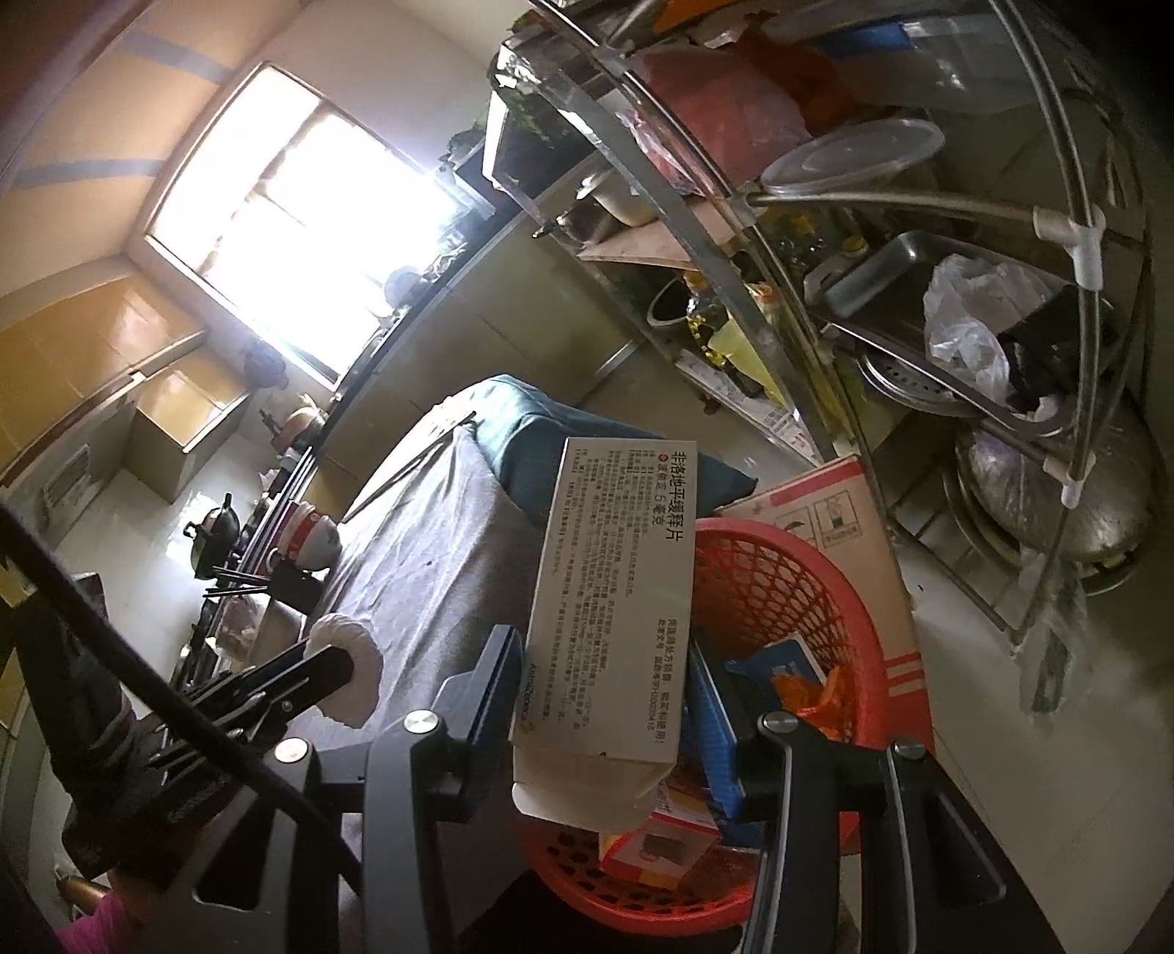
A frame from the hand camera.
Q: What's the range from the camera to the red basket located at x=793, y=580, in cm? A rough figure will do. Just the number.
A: 24
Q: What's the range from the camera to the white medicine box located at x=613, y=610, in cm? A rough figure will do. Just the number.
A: 12
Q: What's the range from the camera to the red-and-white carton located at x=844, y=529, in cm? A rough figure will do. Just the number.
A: 34
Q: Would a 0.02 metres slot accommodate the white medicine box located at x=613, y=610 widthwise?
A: No
